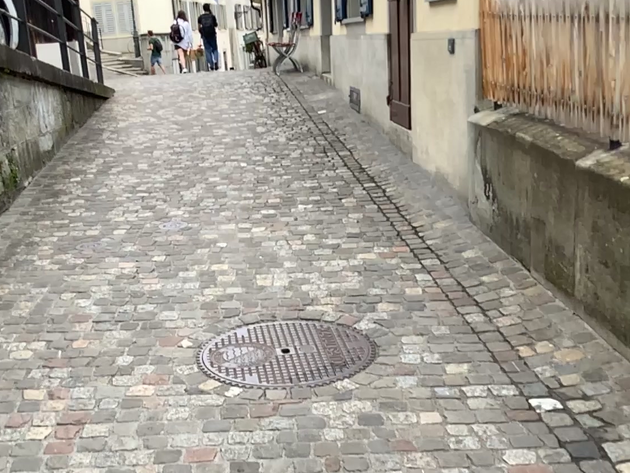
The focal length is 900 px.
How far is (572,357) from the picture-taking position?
3540 millimetres

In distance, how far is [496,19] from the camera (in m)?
4.79

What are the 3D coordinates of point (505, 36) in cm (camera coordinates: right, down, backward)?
(96, -101, -474)

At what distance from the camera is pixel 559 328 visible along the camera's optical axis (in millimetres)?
3829

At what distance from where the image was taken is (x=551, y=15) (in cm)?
410

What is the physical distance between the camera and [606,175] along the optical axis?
3520mm

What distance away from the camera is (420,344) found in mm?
3743

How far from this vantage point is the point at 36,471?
278 cm

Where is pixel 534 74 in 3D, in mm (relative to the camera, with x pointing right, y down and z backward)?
(1032, -758, -4381)

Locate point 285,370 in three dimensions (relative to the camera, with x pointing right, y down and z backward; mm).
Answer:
(-117, 533, -3544)

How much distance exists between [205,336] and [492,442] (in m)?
1.48

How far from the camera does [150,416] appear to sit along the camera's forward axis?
10.4 ft

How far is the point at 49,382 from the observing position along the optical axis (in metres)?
3.47
